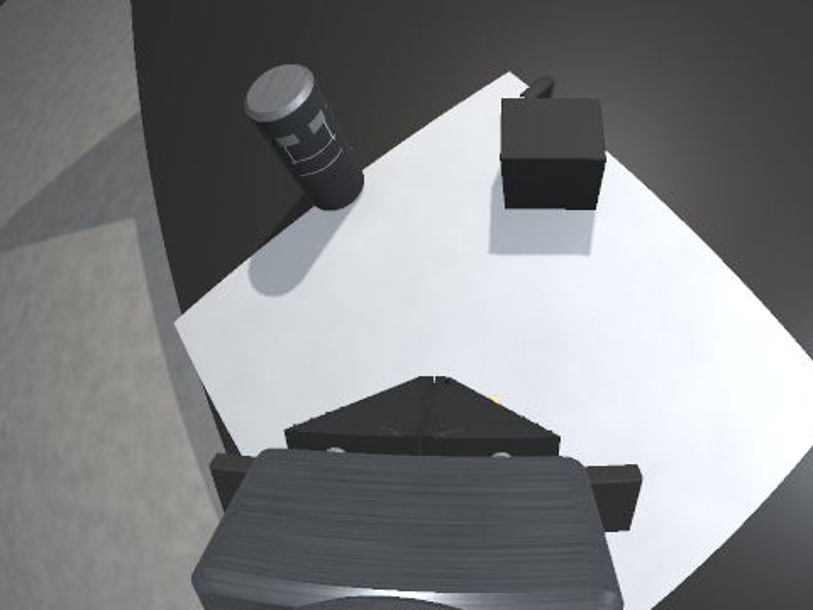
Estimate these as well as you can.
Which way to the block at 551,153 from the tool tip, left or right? right
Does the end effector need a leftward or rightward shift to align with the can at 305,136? left
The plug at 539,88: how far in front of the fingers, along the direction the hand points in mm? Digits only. 338
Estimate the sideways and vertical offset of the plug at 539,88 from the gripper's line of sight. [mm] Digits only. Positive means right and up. (73, 110)
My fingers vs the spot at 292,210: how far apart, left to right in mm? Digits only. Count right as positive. -149
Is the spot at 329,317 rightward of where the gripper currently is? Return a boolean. false
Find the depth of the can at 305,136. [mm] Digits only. 337
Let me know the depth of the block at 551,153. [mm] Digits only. 342
